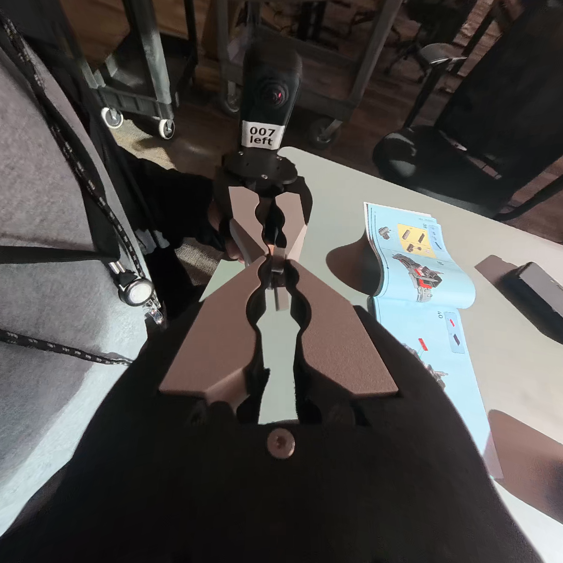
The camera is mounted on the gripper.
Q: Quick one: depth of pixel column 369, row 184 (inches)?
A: 16.9 in.
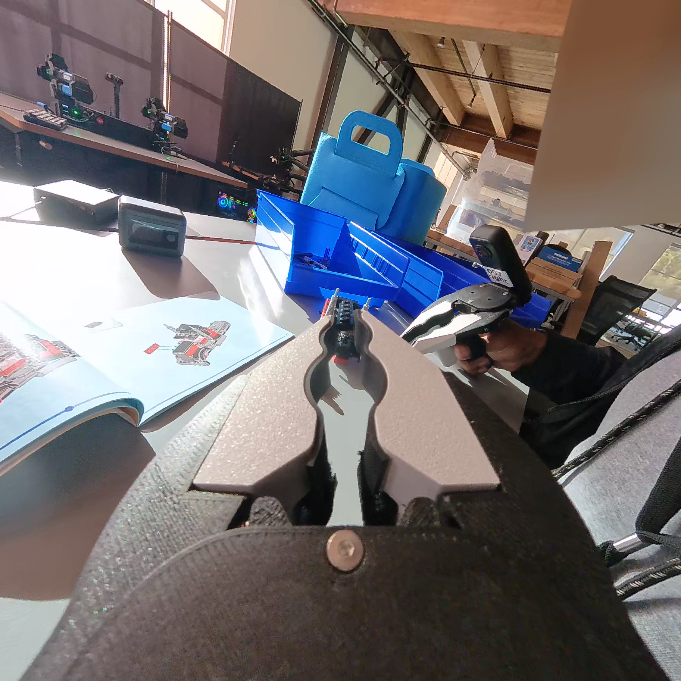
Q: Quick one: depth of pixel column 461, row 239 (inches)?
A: 68.9 in.
